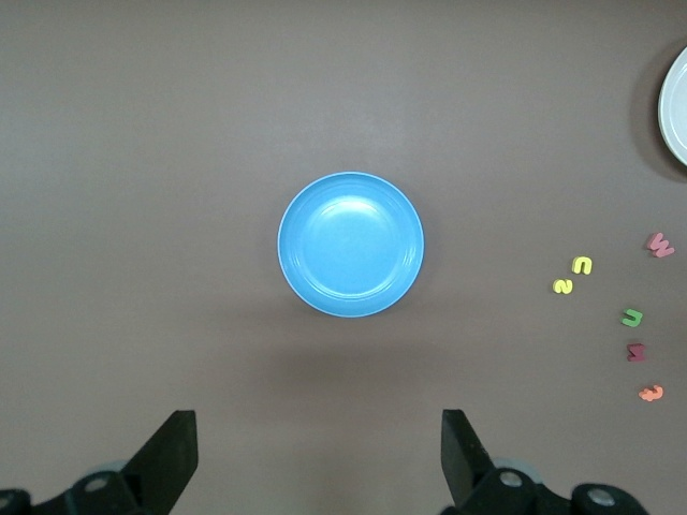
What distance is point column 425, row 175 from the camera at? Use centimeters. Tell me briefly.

Approximately 57.4 cm.

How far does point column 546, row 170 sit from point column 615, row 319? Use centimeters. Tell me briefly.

Approximately 24.0 cm.

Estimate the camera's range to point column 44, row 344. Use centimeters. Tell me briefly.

Roughly 60.9 cm from the viewpoint.

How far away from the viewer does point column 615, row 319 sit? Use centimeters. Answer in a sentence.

Its depth is about 59.9 cm.

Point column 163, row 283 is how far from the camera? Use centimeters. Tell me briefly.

Estimated at 59.6 cm.

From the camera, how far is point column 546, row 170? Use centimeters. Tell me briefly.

57.2 cm or so.

